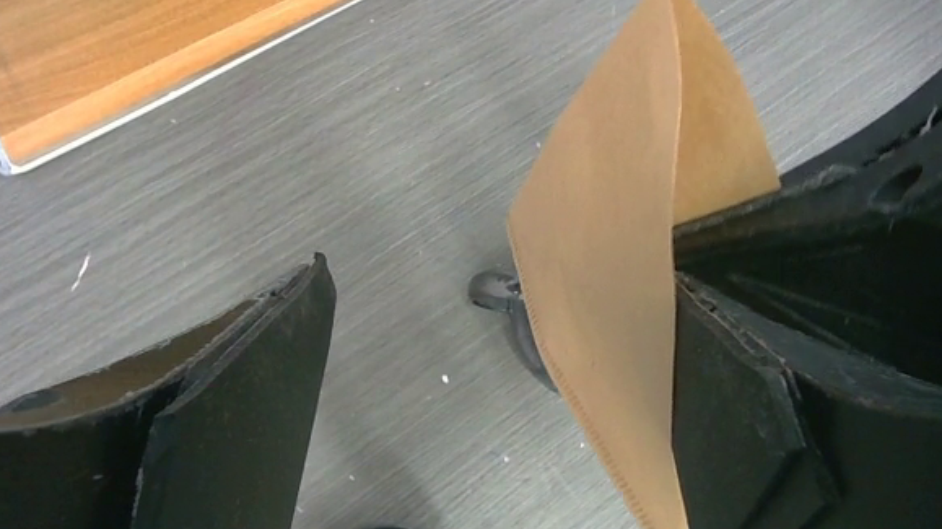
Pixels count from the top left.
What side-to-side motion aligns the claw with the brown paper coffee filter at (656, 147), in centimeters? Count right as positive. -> +3.4
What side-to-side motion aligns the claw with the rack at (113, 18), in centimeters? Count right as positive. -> -26.4
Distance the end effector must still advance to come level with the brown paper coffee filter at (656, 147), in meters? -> 0.013
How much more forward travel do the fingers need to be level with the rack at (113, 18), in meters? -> 0.297
